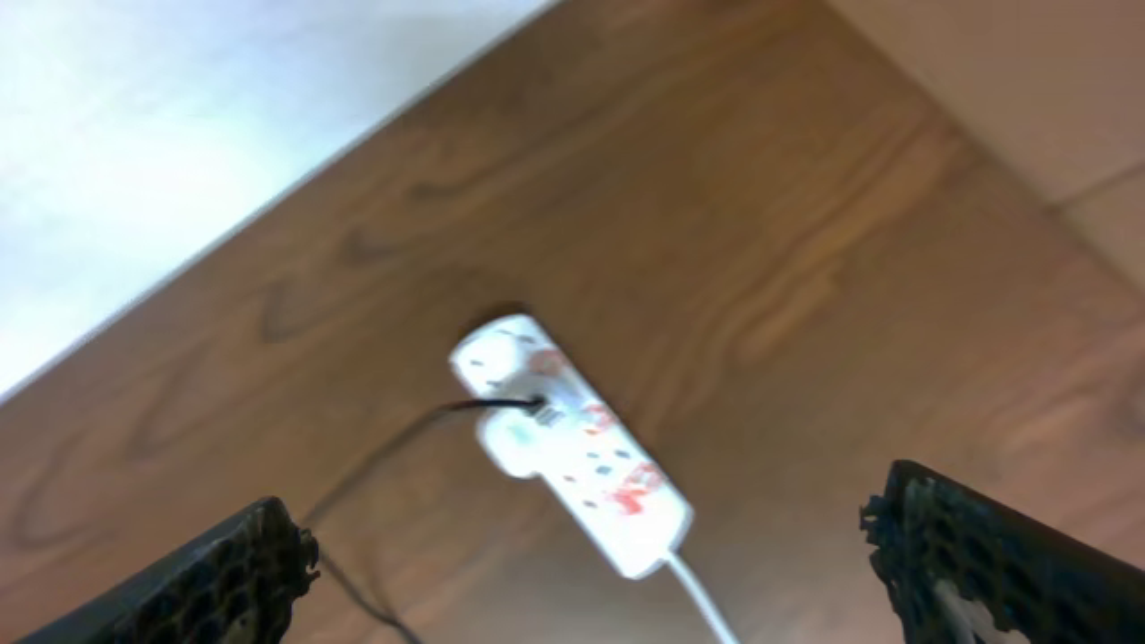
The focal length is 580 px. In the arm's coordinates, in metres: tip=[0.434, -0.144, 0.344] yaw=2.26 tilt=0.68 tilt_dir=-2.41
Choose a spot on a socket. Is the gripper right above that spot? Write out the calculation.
Socket: pixel (573, 446)
Spot straight below the gripper: (584, 484)
Gap right in the image ≈ -0.008 m
Gap up in the image ≈ 0.026 m
Image right, in the arm's axes = (cos(yaw), sin(yaw)) = (cos(2.26), sin(2.26)) = (-0.636, 0.772)
Image up, in the arm's axes = (-sin(yaw), cos(yaw)) = (-0.772, -0.636)
Move = gap right * image right + gap up * image up = -0.008 * (-0.636, 0.772) + 0.026 * (-0.772, -0.636) = (-0.015, -0.023) m
New position = tip + move = (0.434, -0.144) + (-0.015, -0.023) = (0.419, -0.167) m
Length of the move = sqrt((-0.015)^2 + (-0.023)^2) = 0.027 m
Lined up (within 0.02 m)? 0.027 >= 0.02, so no
